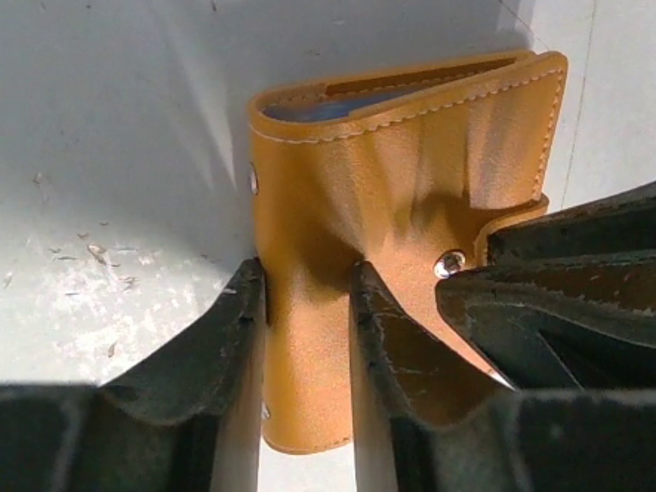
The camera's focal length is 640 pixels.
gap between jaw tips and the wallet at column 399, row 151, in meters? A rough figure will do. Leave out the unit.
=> 0.04
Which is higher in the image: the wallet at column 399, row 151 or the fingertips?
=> the wallet at column 399, row 151
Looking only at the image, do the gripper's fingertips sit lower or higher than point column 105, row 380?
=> higher
